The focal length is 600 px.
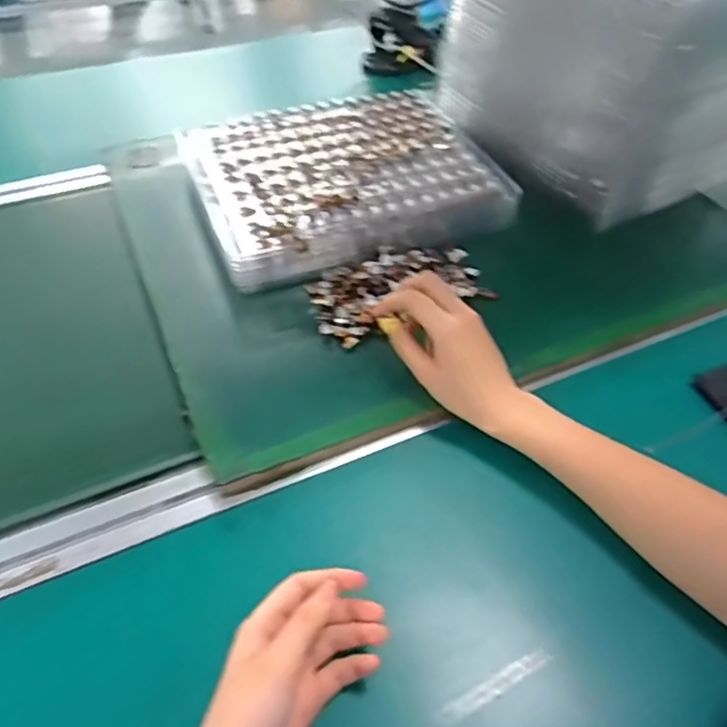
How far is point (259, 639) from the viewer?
1.042 feet

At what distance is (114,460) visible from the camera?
65.3cm

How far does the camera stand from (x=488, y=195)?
1.925ft

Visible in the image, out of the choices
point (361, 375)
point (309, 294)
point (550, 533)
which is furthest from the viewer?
point (309, 294)

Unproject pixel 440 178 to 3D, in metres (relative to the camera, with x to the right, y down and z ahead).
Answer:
(0.076, -0.181, 0.590)

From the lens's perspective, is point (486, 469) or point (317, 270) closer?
point (486, 469)

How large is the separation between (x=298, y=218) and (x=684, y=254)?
1.348 feet

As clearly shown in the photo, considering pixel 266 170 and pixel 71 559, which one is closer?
pixel 71 559

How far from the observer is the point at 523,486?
443 mm

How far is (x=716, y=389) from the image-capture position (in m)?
0.49

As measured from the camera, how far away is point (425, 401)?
0.46 m

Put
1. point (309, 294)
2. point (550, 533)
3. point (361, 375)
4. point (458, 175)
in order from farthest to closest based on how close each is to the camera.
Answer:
point (458, 175), point (309, 294), point (361, 375), point (550, 533)

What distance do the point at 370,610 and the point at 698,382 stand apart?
0.34m

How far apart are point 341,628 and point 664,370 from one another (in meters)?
0.36

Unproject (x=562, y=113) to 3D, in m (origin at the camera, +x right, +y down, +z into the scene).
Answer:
(0.208, -0.262, 0.629)

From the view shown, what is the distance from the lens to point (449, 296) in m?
0.44

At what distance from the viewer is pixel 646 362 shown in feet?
1.78

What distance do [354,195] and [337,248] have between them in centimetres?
5.6

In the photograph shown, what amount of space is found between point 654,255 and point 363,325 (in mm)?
356

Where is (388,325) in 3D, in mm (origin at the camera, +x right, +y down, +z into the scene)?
(19, -29, 456)

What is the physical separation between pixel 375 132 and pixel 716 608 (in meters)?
0.52

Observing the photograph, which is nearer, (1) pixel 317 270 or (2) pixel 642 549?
(2) pixel 642 549

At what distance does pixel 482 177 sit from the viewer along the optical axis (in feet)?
1.97
